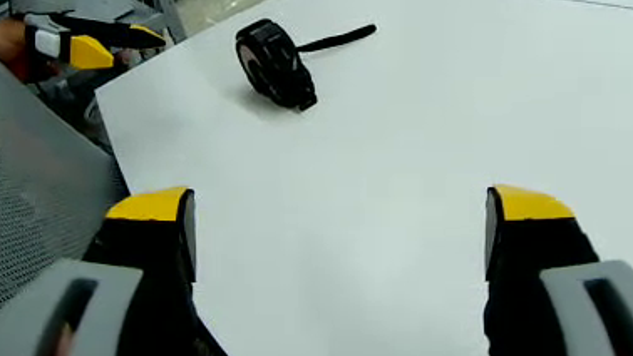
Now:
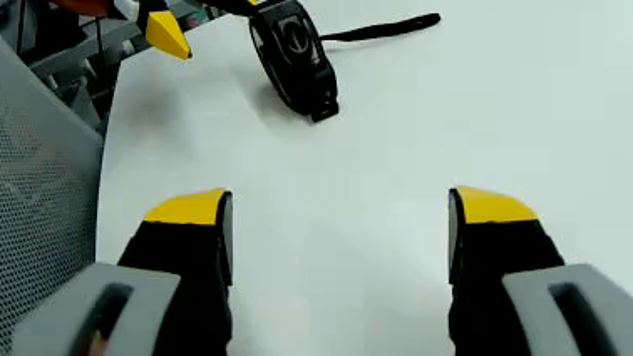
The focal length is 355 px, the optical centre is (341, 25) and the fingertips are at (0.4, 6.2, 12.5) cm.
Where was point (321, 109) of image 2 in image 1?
[306, 103]
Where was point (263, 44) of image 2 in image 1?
[255, 58]
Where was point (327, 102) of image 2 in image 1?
[309, 102]
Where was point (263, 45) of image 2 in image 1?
[255, 59]
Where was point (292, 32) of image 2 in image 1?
[280, 46]
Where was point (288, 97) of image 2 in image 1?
[281, 99]
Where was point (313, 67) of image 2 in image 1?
[294, 73]
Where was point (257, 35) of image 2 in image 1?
[247, 52]
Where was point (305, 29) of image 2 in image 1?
[288, 43]
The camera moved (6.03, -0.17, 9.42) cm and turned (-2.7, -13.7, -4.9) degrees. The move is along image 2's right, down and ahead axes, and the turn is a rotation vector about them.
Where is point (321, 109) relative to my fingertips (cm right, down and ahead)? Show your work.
Match in image 1: (306, 103)
Lens distortion: small
Without the rotation = (306, 103) rotated by (2.7, 13.7, 4.9) degrees = (385, 86)
Parallax in x = 385 - 321 = 64 px
Pixels from centre = 385 - 341 = 44 px
Depth = (focal length * move right - pixels from centre * move ahead) / parallax = (355 * 6.03 - 44 * 9.42) / 64 = (2140.65 - 414.48) / 64 = 1726.17 / 64 = 27.0 cm
Right of the camera = (x - centre x) * depth / focal length = (321 - 341) * 27.0 / 355 = -1.5 cm
Down from the camera = (y - centre y) * depth / focal length = (109 - 25) * 27.0 / 355 = 6.4 cm
From the fingertips = (right, down, depth) - fingertips = (-1.5, 6.4, 27.0) - (0.4, 6.2, 12.5) = (-1.9, 0.2, 14.5) cm
Would closing now pinch that exact spot? no
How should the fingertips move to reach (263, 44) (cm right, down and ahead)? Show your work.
Match in image 1: (255, 58)
Lens distortion: small
Without the rotation = (255, 58) rotated by (2.7, 13.7, 4.9) degrees = (340, 37)
Parallax in x = 340 - 263 = 77 px
Pixels from centre = 340 - 341 = -1 px
Depth = (focal length * move right - pixels from centre * move ahead) / parallax = (355 * 6.03 - (-1) * 9.42) / 77 = (2140.65 - (-9.42)) / 77 = 2150.07 / 77 = 27.9 cm
Right of the camera = (x - centre x) * depth / focal length = (263 - 341) * 27.9 / 355 = -6.1 cm
Down from the camera = (y - centre y) * depth / focal length = (44 - 25) * 27.9 / 355 = 1.5 cm
From the fingertips = (right, down, depth) - fingertips = (-6.1, 1.5, 27.9) - (0.4, 6.2, 12.5) = (-6.5, -4.7, 15.4) cm
Would closing now pinch that exact spot? no
